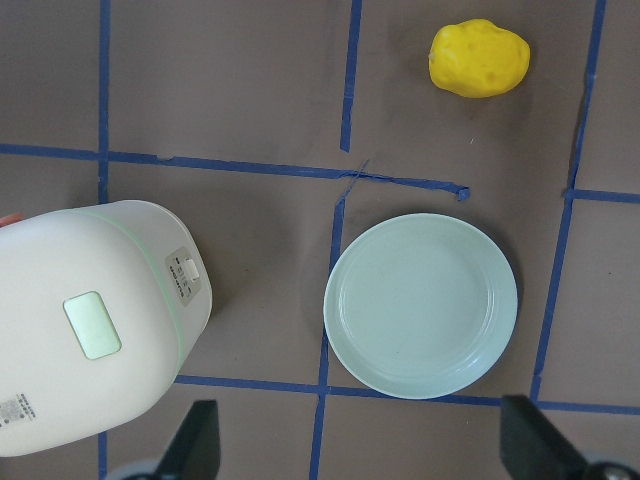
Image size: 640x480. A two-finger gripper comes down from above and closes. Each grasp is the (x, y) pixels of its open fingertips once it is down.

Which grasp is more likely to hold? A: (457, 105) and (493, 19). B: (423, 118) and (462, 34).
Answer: A

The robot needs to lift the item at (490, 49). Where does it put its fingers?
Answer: [[456, 105], [492, 17]]

